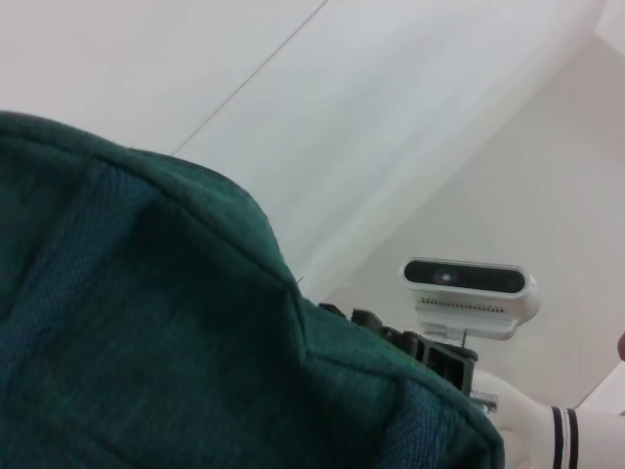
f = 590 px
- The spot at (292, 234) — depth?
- around 1.11m
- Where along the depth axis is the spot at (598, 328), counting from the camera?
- around 1.63m
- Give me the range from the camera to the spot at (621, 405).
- around 1.63m
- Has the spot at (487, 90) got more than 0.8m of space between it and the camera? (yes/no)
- yes
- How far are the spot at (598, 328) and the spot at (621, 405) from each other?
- around 0.22m
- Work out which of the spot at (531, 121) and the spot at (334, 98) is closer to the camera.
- the spot at (334, 98)
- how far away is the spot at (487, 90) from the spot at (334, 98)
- around 0.66m
